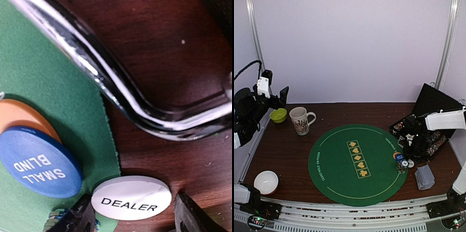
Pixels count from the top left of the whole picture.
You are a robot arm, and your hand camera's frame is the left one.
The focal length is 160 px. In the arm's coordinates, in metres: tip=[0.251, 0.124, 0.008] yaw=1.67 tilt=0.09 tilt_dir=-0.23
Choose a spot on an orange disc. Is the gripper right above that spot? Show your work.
Orange disc: at (12, 118)
Going straight down, the gripper lands at: (134, 203)
Offset right in the picture ≈ -0.053 m
Offset up in the picture ≈ 0.064 m
Picture right, in the arm's axes = (cos(yaw), sin(yaw)) = (cos(1.67), sin(1.67)) = (-0.099, 0.995)
Picture up, in the arm's axes = (-sin(yaw), cos(yaw)) = (-0.995, -0.099)
Move = offset right × picture right + offset up × picture up = -0.053 × (-0.099, 0.995) + 0.064 × (-0.995, -0.099) = (-0.058, -0.059) m
Goal = tip + move = (0.251, 0.124) + (-0.058, -0.059) = (0.193, 0.065) m
Length of the move = √((-0.058)² + (-0.059)²) = 0.083 m
Lined up (within 0.02 m)? 0.083 ≥ 0.02, so no
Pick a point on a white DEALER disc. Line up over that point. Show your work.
White DEALER disc: at (131, 198)
Going straight down, the gripper lands at: (134, 203)
Offset right in the picture ≈ -0.002 m
Offset up in the picture ≈ 0.012 m
Picture right, in the arm's axes = (cos(yaw), sin(yaw)) = (cos(1.67), sin(1.67)) = (-0.099, 0.995)
Picture up, in the arm's axes = (-sin(yaw), cos(yaw)) = (-0.995, -0.099)
Move = offset right × picture right + offset up × picture up = -0.002 × (-0.099, 0.995) + 0.012 × (-0.995, -0.099) = (-0.012, -0.003) m
Goal = tip + move = (0.251, 0.124) + (-0.012, -0.003) = (0.239, 0.121) m
Length of the move = √((-0.012)² + (-0.003)²) = 0.012 m
Lined up before the move (within 0.02 m)? 0.012 < 0.02, so yes
